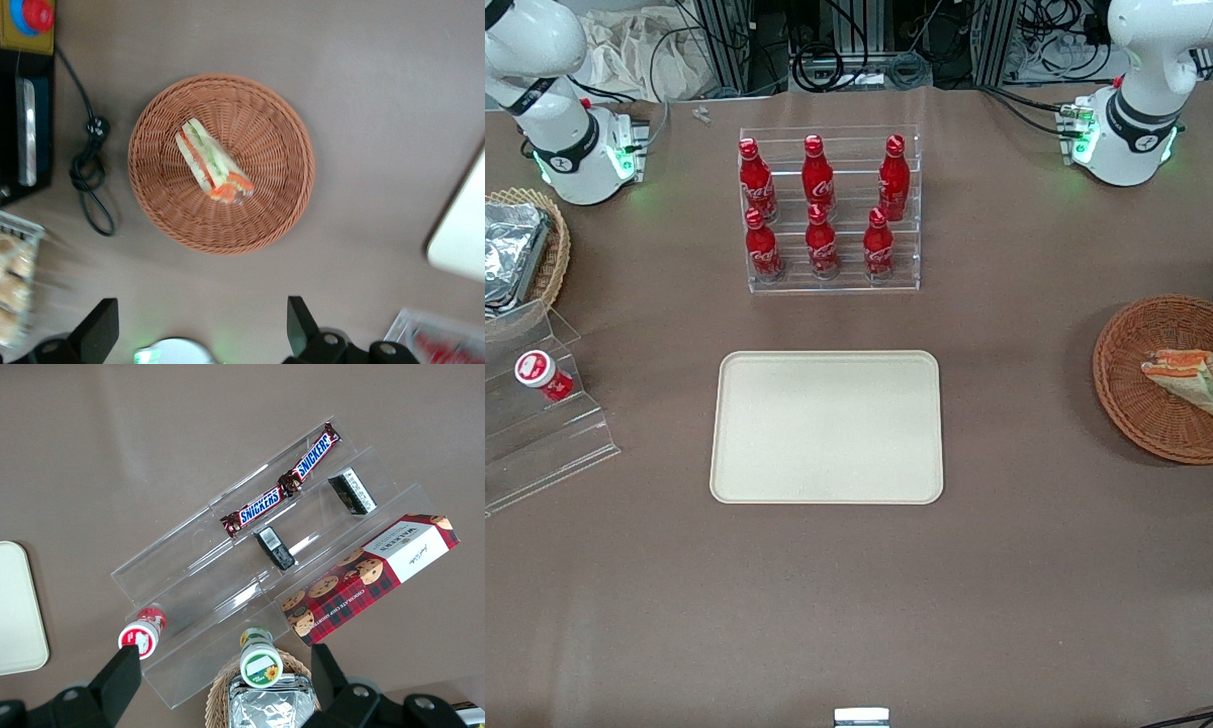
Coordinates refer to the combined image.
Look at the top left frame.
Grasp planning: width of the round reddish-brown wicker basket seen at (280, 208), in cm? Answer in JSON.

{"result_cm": 29.3}

